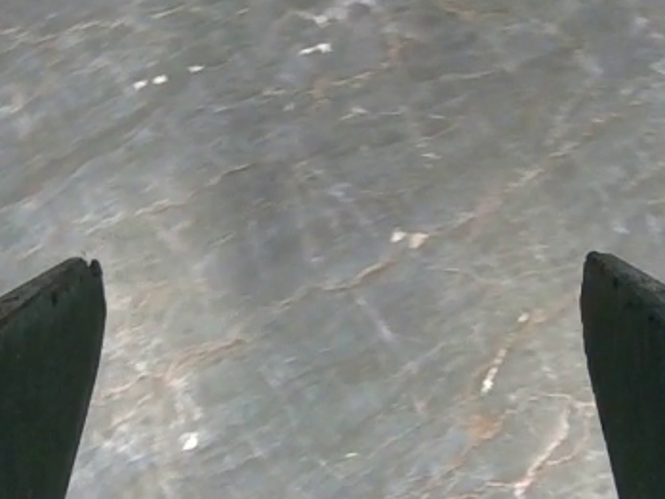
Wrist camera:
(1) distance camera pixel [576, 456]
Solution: 12.4 inches.
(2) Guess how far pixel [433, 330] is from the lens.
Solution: 12.1 inches.
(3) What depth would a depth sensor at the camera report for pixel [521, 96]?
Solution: 12.0 inches.
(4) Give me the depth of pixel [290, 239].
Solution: 11.9 inches.
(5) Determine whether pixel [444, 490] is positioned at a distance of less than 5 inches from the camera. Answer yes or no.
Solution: No.
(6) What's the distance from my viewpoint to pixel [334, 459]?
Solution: 12.2 inches.
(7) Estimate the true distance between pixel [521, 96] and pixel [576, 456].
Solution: 5.4 inches.
